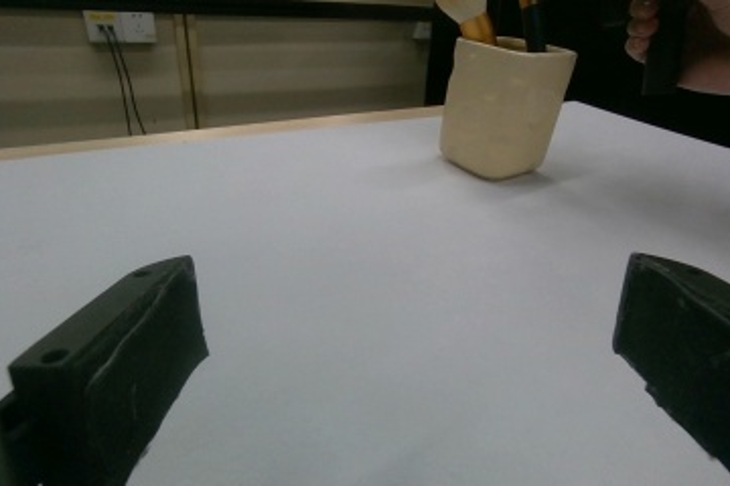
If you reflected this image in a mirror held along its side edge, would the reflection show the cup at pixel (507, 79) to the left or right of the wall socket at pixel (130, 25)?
Left
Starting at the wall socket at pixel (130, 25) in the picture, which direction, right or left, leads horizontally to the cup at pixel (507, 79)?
Right
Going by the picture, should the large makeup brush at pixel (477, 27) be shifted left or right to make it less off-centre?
Left
